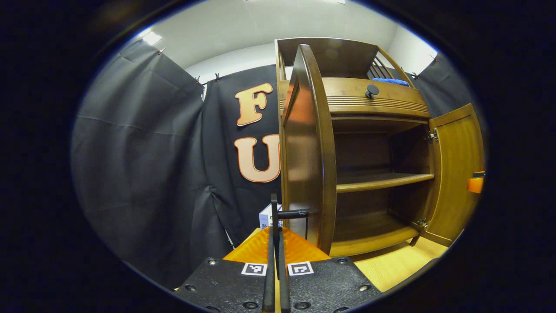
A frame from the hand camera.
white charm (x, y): Not in this picture
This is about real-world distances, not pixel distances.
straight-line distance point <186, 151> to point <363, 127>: 92.0 cm
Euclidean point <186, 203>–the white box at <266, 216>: 49.4 cm
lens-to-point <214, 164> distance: 86.1 cm
